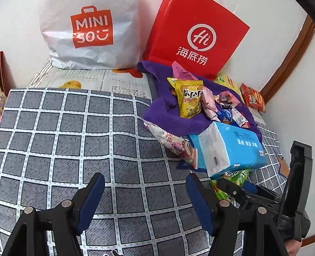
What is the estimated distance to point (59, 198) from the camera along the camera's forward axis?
124mm

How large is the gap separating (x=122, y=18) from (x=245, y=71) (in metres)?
0.584

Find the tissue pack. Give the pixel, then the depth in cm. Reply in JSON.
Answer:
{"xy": [228, 148], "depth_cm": 20.6}

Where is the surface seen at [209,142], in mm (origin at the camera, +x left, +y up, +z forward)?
(-94, -26, 246)

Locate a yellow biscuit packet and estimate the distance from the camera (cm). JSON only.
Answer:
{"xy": [188, 98], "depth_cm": 26.5}

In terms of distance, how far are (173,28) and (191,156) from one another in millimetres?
301

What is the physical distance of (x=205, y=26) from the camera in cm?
28.2

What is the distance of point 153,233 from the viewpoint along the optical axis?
0.455 ft

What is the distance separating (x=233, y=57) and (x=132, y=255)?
674 mm

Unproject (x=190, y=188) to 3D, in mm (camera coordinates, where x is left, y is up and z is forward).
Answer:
(-26, -46, 100)

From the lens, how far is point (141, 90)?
0.311 meters

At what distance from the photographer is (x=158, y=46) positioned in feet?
1.078

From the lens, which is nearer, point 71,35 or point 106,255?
point 106,255

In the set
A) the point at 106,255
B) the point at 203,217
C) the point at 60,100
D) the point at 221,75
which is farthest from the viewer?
the point at 221,75

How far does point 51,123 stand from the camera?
6.90 inches

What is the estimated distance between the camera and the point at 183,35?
30.7 centimetres

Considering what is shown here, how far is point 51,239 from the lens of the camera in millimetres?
88

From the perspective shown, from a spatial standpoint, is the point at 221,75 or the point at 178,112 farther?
the point at 221,75
